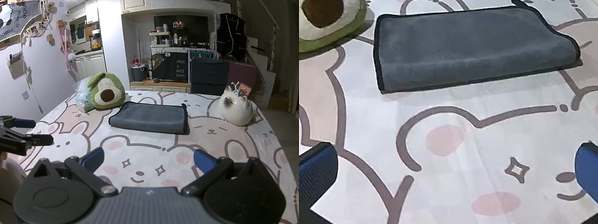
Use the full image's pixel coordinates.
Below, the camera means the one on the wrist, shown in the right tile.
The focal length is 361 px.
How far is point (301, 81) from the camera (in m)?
0.495
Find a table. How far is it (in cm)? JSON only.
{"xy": [458, 125], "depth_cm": 43.8}
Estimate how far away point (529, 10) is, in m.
0.651
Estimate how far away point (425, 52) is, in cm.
53.7
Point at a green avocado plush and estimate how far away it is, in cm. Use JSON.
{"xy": [308, 0], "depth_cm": 51.7}
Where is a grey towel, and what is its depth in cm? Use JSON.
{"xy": [472, 46], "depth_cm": 55.4}
